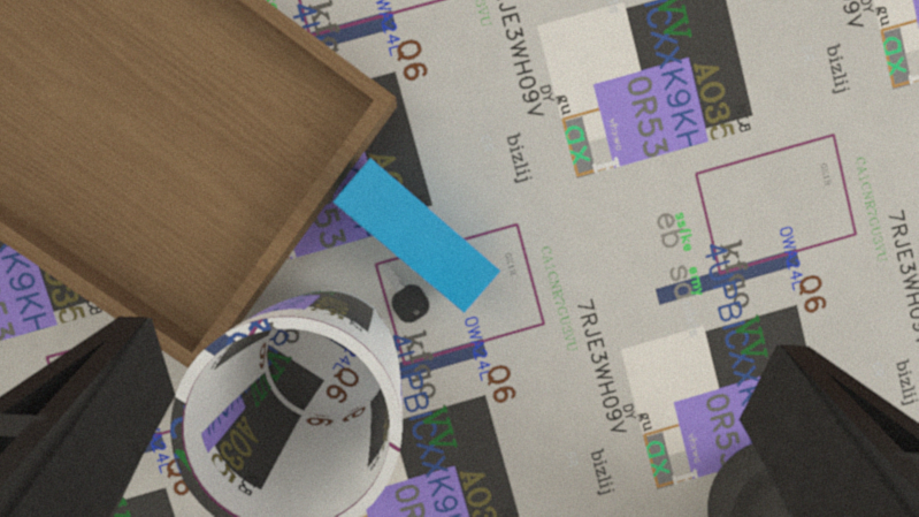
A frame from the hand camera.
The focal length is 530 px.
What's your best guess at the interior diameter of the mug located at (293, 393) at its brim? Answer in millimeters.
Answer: 84
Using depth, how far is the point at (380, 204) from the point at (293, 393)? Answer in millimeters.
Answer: 133
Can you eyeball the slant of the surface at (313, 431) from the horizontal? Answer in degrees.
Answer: 85
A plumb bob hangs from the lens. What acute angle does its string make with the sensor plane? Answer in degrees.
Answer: 82
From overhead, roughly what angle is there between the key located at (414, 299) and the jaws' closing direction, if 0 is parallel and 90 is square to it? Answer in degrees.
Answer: 55
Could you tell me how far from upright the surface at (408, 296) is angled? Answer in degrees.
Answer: 90
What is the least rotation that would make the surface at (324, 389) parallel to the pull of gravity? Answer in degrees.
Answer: 90
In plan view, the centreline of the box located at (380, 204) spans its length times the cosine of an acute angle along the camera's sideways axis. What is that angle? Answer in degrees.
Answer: 41
